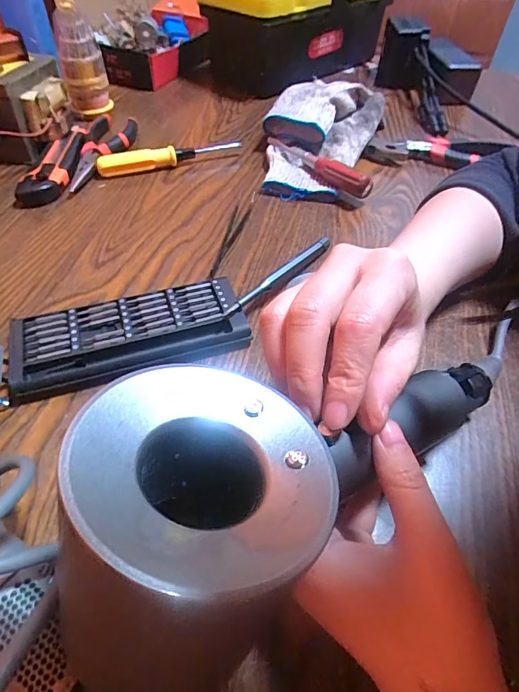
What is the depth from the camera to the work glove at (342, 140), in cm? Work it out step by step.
Edge pixels: (263, 122), (381, 122)
True span across the line of sight: about 13.4 cm
Span in the image = 381 - 263 = 118 px
Focal length: about 410 px
Distance from the camera = focal length * true span / span in the image = 410 * 13.4 / 118 = 46.6 cm
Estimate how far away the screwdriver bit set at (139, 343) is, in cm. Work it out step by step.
Edge pixels: (7, 366), (244, 314)
True span across the line of sight: about 17.1 cm
Span in the image = sqrt((244 - 7)^2 + (366 - 314)^2) = 243 px
Distance from the camera = focal length * true span / span in the image = 410 * 17.1 / 243 = 28.9 cm
